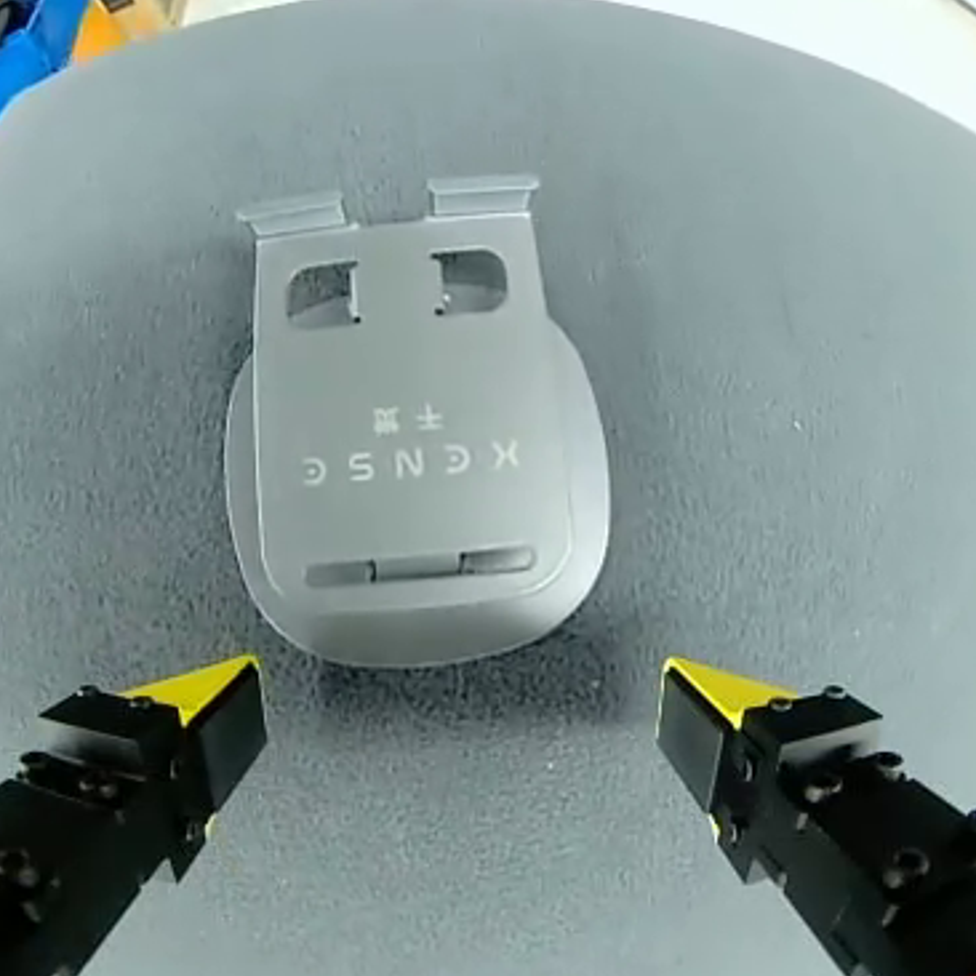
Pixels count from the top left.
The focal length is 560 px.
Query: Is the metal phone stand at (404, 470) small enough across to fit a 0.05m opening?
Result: no
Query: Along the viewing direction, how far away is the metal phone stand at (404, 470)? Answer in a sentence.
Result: The range from the camera to the metal phone stand at (404, 470) is 4.1in.
